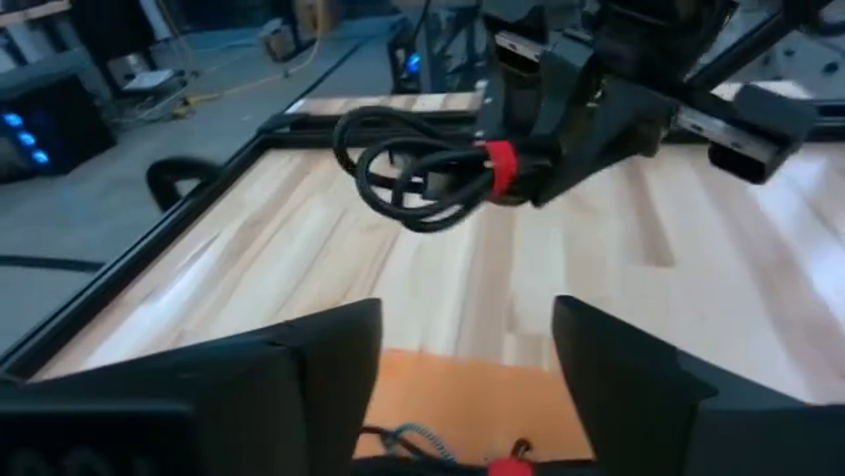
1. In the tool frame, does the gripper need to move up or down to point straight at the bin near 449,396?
Down.
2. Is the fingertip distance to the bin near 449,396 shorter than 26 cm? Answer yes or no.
Yes.
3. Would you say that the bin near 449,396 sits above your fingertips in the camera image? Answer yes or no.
No.
